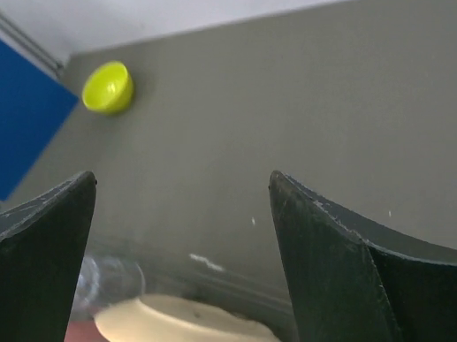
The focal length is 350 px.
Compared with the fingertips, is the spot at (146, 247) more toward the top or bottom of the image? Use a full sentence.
The spot at (146, 247) is nearer the bottom of the image than the fingertips.
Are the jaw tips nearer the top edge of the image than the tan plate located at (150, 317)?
Yes.
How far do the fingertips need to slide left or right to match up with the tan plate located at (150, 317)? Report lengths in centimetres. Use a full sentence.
Centering the tool tip on the tan plate located at (150, 317) calls for a sideways translation of 3.0 cm left.
